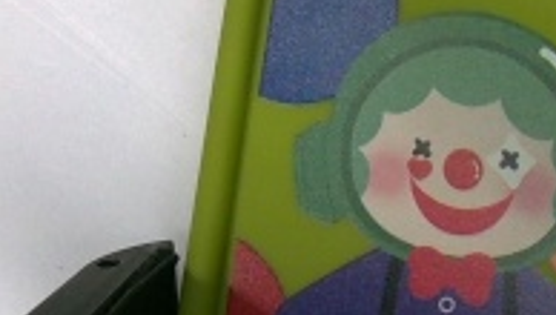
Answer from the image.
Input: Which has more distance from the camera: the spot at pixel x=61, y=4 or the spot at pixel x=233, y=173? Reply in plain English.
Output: I think the spot at pixel x=61, y=4.
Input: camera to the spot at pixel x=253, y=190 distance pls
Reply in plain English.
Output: 9.5 cm.
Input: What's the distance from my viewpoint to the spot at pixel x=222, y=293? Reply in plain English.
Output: About 8.3 cm.
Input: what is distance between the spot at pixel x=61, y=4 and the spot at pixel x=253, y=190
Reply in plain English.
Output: 5.2 cm or so.
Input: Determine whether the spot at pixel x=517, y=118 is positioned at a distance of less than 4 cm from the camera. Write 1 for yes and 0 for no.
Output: 0
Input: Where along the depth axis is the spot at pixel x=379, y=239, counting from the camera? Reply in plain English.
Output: Looks like 9.0 cm.
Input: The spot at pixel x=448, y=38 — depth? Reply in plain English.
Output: The depth is 9.5 cm.
